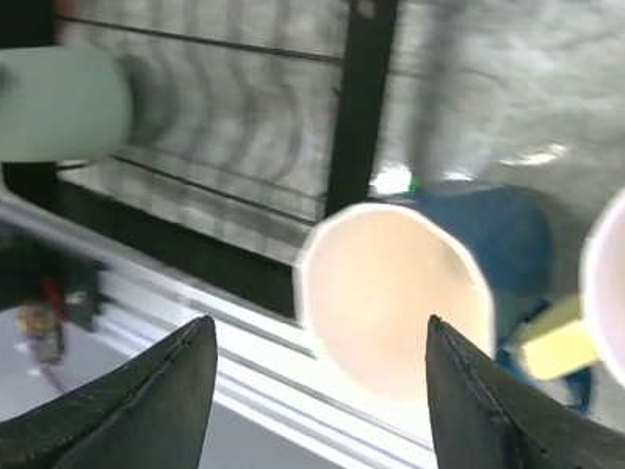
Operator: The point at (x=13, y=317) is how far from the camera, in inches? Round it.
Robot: It's about 26 inches away.
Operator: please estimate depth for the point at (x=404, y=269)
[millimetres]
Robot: The depth is 285 millimetres.
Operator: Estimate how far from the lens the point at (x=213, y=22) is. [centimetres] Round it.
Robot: Looks like 40 centimetres.
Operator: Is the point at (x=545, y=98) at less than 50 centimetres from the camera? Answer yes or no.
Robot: Yes
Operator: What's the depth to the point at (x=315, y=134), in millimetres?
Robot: Somewhere near 370 millimetres.
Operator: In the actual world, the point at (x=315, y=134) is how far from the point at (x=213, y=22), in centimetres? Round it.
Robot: Roughly 10 centimetres.
